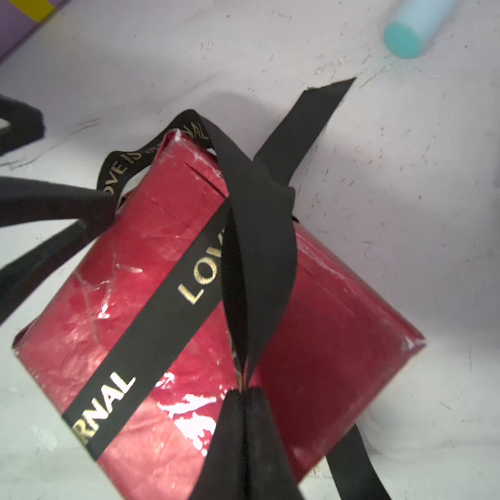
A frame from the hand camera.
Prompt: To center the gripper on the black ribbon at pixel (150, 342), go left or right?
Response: Left

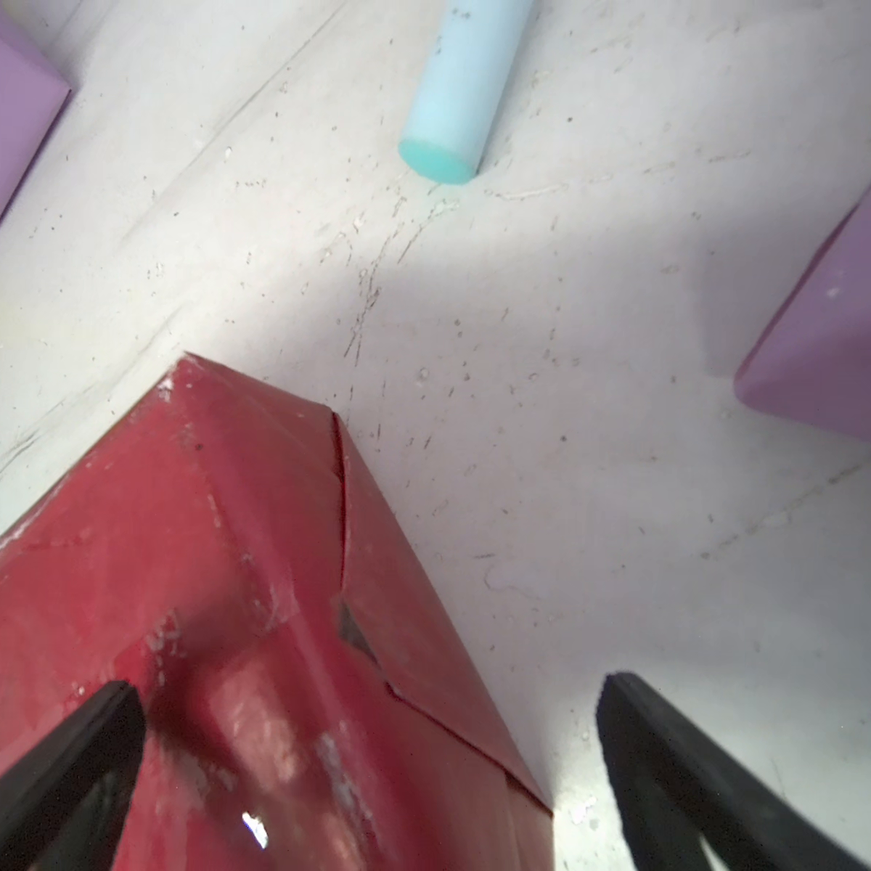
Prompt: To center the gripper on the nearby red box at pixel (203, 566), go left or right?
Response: Left

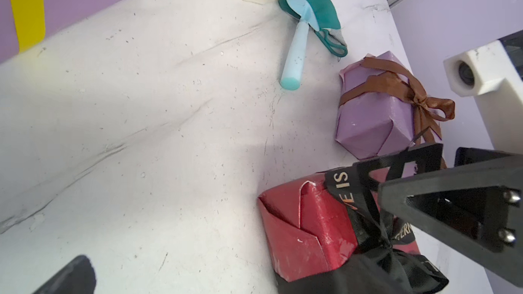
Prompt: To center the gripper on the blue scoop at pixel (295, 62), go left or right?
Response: Right

